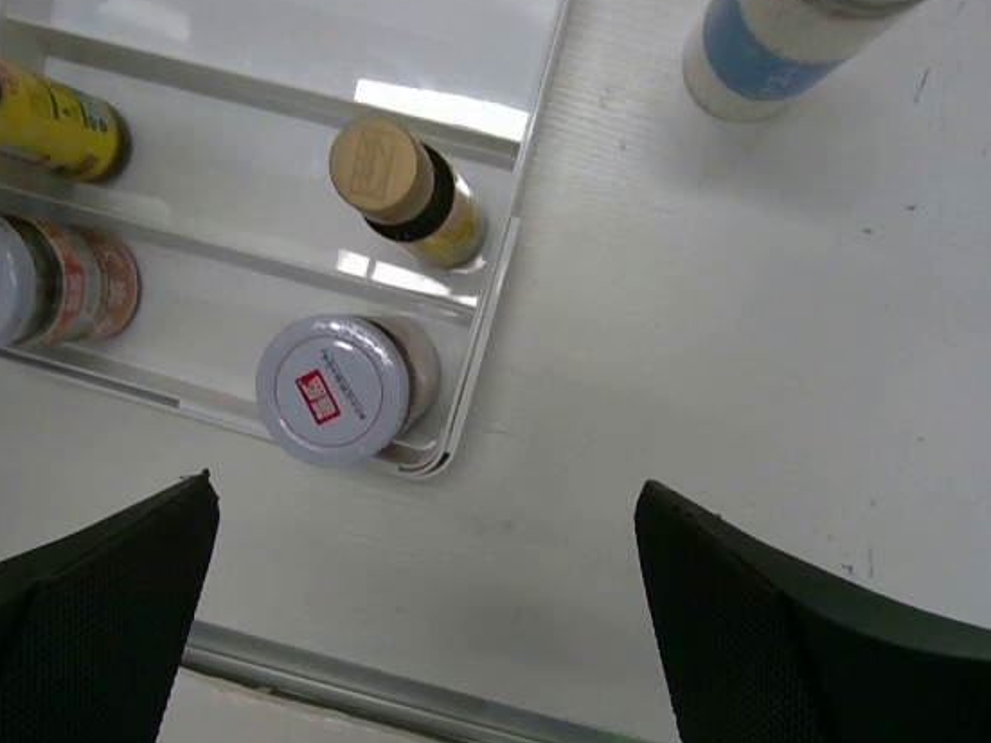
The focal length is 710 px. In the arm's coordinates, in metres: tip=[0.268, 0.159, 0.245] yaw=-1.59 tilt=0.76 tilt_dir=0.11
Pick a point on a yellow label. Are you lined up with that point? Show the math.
Yellow label: at (47, 125)
Spot straight below the gripper: (495, 386)
Gap right in the picture ≈ -0.196 m
Gap up in the picture ≈ 0.120 m
Picture right, in the arm's axes = (cos(yaw), sin(yaw)) = (cos(-1.59), sin(-1.59)) = (-0.019, -1.000)
Picture up, in the arm's axes = (-sin(yaw), cos(yaw)) = (1.000, -0.019)
Move = gap right × picture right + gap up × picture up = -0.196 × (-0.019, -1.000) + 0.120 × (1.000, -0.019) = (0.124, 0.194) m
Goal = tip + move = (0.268, 0.159) + (0.124, 0.194) = (0.392, 0.353) m
Length of the move = √(0.124² + 0.194²) = 0.230 m
Lined up (within 0.02 m)? 0.230 ≥ 0.02, so no
